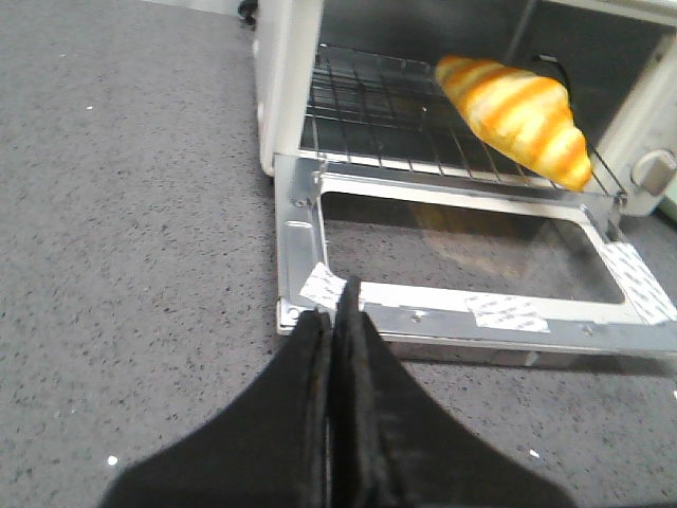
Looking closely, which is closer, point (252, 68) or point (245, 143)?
point (245, 143)

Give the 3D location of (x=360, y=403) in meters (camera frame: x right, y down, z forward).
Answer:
(0.003, 0.027, 0.081)

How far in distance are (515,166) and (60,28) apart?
49.6cm

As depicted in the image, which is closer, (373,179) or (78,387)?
(78,387)

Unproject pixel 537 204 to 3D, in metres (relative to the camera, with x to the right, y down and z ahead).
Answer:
(0.165, -0.021, 0.434)

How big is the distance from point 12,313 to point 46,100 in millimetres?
241

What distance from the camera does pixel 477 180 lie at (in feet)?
1.44

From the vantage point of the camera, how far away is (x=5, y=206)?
35.2 cm

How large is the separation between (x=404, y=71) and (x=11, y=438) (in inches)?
17.76

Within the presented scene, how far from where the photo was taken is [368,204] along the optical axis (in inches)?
17.48

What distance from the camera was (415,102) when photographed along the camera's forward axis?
1.775 feet

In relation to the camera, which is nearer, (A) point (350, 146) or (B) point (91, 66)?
(A) point (350, 146)

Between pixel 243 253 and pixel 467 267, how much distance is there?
0.17 meters

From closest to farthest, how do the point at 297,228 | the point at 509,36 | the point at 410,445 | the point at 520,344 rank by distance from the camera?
the point at 410,445 < the point at 520,344 < the point at 297,228 < the point at 509,36

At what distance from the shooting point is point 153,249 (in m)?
0.35

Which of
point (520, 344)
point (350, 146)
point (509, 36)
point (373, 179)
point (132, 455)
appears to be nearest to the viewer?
point (132, 455)

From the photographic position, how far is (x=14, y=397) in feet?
0.85

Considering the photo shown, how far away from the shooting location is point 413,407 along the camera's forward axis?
78 mm

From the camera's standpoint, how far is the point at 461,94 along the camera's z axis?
416mm

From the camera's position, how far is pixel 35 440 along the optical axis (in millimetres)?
245

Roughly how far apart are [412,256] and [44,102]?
342mm

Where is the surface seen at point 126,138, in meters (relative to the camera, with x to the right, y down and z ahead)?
(-0.180, -0.078, 0.441)

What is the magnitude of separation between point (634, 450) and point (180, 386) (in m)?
0.27
